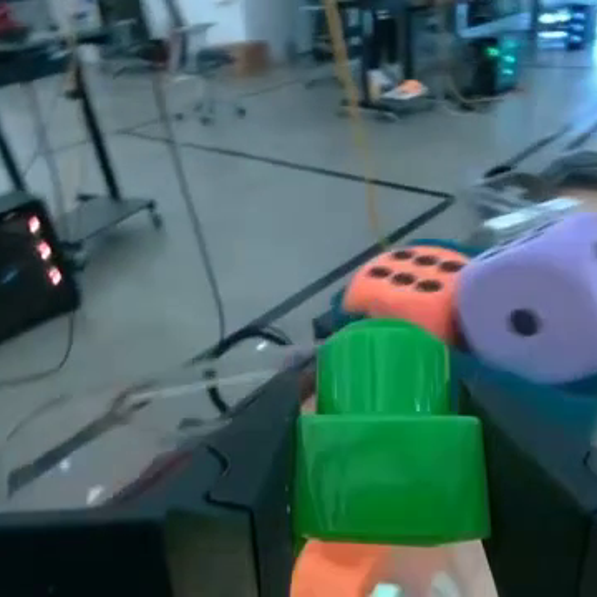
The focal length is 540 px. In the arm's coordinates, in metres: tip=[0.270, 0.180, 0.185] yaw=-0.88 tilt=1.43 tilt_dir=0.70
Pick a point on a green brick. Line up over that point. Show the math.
Green brick: pixel (387, 448)
Where the gripper would land: (379, 398)
Offset right in the image: about 0.000 m
Offset up in the image: about -0.025 m
Image right, in the arm's axes = (cos(yaw), sin(yaw)) = (cos(-0.88), sin(-0.88)) = (0.637, -0.771)
Image up, in the arm's axes = (-sin(yaw), cos(yaw)) = (0.771, 0.637)
Move = offset right * image right + offset up * image up = 0.000 * (0.637, -0.771) + (-0.025) * (0.771, 0.637) = (-0.019, -0.016) m
Goal = tip + move = (0.270, 0.180) + (-0.019, -0.016) = (0.251, 0.164) m
Distance to move = sqrt((-0.019)^2 + (-0.016)^2) = 0.025 m
Lined up already (within 0.02 m)? 0.025 >= 0.02, so no
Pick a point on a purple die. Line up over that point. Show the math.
Purple die: pixel (549, 307)
Where the gripper would land: (379, 398)
Offset right in the image: about 0.100 m
Offset up in the image: about 0.161 m
Image right, in the arm's axes = (cos(yaw), sin(yaw)) = (cos(-0.88), sin(-0.88)) = (0.637, -0.771)
Image up, in the arm's axes = (-sin(yaw), cos(yaw)) = (0.771, 0.637)
Move = offset right * image right + offset up * image up = 0.100 * (0.637, -0.771) + 0.161 * (0.771, 0.637) = (0.188, 0.025) m
Goal = tip + move = (0.270, 0.180) + (0.188, 0.025) = (0.458, 0.205) m
Distance to move = sqrt(0.188^2 + 0.025^2) = 0.190 m
Lined up already (within 0.02 m)? 0.190 >= 0.02, so no
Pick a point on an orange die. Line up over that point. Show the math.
Orange die: pixel (407, 284)
Where the gripper would land: (379, 398)
Offset right in the image: about 0.033 m
Offset up in the image: about 0.238 m
Image right, in the arm's axes = (cos(yaw), sin(yaw)) = (cos(-0.88), sin(-0.88)) = (0.637, -0.771)
Image up, in the arm's axes = (-sin(yaw), cos(yaw)) = (0.771, 0.637)
Move = offset right * image right + offset up * image up = 0.033 * (0.637, -0.771) + 0.238 * (0.771, 0.637) = (0.205, 0.126) m
Goal = tip + move = (0.270, 0.180) + (0.205, 0.126) = (0.475, 0.306) m
Distance to move = sqrt(0.205^2 + 0.126^2) = 0.241 m
Lined up already (within 0.02 m)? 0.241 >= 0.02, so no
